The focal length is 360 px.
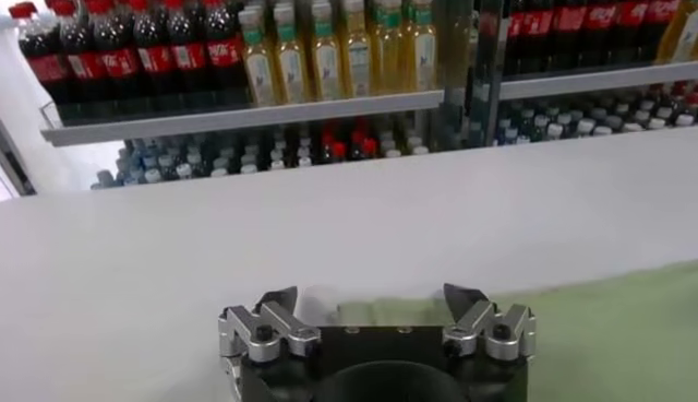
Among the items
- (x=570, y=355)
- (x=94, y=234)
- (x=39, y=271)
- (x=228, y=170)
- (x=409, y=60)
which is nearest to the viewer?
(x=570, y=355)

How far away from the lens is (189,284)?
0.24 meters

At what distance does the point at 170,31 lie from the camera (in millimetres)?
718

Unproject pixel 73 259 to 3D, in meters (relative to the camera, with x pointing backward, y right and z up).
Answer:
(-0.274, -0.212, -0.040)

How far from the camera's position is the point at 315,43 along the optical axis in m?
0.77

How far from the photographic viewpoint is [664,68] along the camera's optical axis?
0.83 m

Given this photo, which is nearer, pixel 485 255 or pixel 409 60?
pixel 485 255

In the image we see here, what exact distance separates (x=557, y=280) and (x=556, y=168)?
15.5cm

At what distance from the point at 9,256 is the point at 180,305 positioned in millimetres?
172

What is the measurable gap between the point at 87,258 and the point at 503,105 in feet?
3.56

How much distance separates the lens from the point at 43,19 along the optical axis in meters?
0.73

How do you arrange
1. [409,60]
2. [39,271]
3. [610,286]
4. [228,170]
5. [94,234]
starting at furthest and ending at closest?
[228,170], [409,60], [94,234], [39,271], [610,286]

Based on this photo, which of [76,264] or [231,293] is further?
[76,264]

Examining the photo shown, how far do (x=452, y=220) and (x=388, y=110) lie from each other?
1.924 ft

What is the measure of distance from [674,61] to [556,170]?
0.84m

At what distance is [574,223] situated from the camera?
269mm

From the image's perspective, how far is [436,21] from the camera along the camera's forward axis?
0.77m

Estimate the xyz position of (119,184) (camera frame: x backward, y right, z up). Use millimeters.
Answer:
(-938, -603, 59)

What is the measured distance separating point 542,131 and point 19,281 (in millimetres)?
1035

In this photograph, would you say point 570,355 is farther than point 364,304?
No

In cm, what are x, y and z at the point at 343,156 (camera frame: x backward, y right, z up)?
(-88.8, -1.5, 12.3)

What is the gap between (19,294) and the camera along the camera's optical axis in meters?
0.25

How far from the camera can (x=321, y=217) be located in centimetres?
30.0
